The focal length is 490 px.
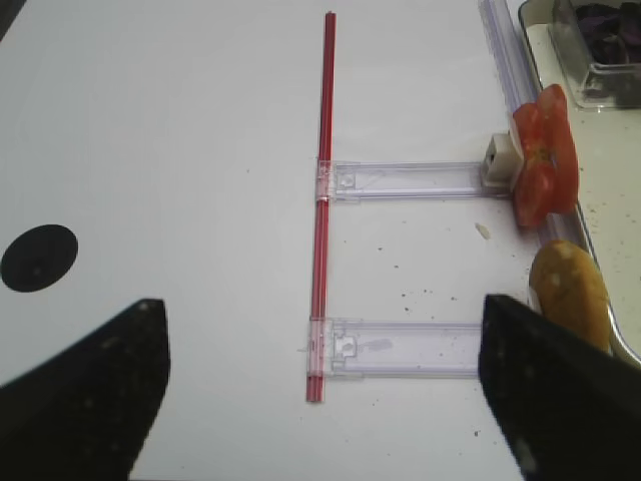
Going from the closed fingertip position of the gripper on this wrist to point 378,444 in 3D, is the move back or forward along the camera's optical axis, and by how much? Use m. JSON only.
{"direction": "forward", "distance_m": 0.176}

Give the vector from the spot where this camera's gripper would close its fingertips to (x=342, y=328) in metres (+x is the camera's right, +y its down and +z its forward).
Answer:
(0.013, 0.048, 0.216)

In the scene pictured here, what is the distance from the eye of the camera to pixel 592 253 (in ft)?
1.134

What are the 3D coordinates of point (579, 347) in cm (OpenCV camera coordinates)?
(4.7, 2.3, 9.0)

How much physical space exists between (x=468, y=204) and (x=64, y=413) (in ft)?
1.140

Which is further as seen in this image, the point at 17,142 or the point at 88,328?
the point at 17,142

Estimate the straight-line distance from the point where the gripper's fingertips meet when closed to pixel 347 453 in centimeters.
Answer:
20.9

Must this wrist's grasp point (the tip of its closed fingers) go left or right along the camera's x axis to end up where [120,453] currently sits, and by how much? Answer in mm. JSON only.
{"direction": "left", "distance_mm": 40}

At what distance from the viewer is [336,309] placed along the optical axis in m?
0.346

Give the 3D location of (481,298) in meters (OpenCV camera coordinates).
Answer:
(0.111, 0.056, 0.342)

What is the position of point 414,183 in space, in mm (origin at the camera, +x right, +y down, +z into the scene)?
(75, -27, 399)

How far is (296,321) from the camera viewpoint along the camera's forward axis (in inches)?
13.49

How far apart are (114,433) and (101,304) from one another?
0.971 feet

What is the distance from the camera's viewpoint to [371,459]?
0.961 feet

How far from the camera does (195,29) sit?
53.1cm

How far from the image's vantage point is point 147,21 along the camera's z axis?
1.788 feet

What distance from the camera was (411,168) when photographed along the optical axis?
0.407 metres

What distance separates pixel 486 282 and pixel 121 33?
45.5cm

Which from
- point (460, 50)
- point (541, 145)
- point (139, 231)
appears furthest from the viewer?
point (460, 50)

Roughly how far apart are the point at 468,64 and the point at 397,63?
6.7 centimetres

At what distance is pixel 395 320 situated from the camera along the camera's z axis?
338mm

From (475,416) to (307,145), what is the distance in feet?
0.814

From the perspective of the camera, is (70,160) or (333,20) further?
(333,20)

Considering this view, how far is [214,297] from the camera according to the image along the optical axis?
1.173 feet

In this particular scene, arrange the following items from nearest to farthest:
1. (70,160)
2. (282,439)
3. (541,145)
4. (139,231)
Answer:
(282,439), (541,145), (139,231), (70,160)

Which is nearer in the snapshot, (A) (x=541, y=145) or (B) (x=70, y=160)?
(A) (x=541, y=145)

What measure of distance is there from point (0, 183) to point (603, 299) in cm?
46.6
